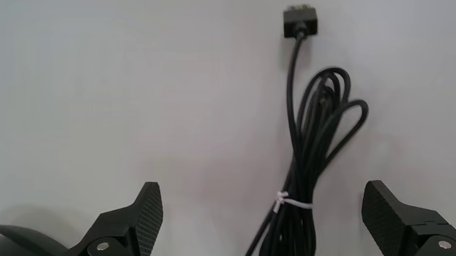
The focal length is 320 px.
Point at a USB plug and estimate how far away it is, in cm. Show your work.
Pixel: (298, 23)
Edges: (283, 21), (317, 21)
Span in pixels = 317 - 283 = 34 px
True span ≈ 1.7 cm
Distance = focal length × true span / span in pixels = 320 × 1.7 / 34 = 16.0 cm
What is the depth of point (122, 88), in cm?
19.7
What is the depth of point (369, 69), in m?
0.168
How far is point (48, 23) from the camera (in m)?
0.209
